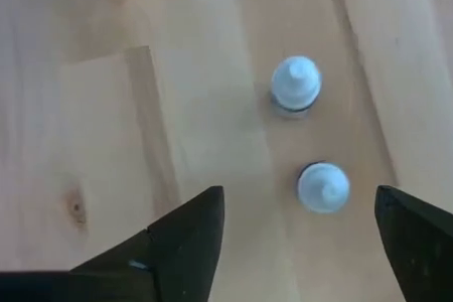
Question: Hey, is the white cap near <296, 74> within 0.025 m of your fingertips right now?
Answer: Nope.

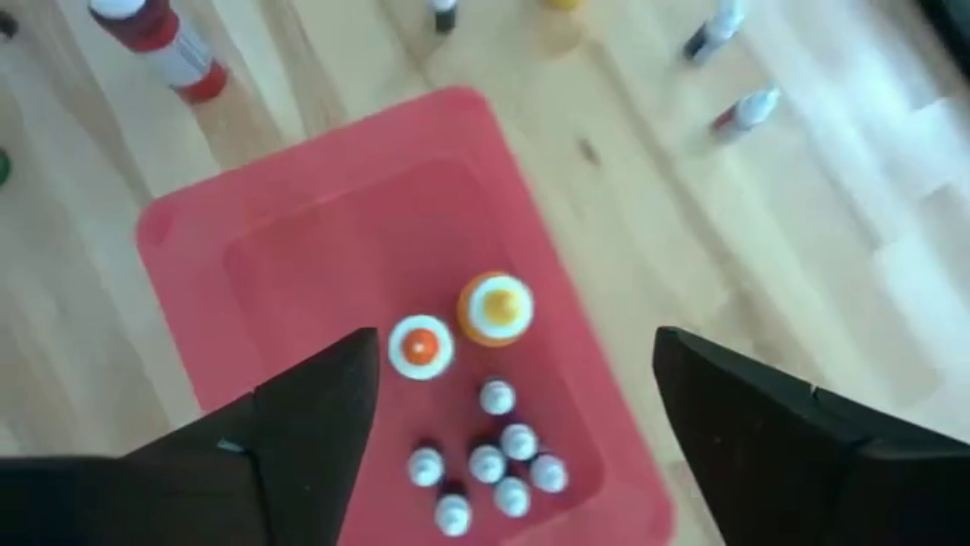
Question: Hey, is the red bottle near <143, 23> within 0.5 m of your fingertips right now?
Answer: Yep.

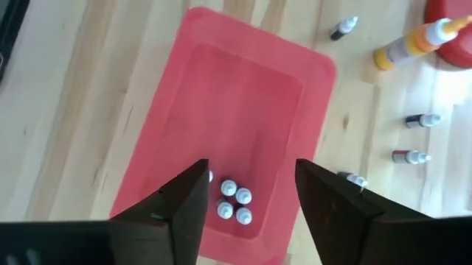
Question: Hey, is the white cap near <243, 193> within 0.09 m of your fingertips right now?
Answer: Nope.

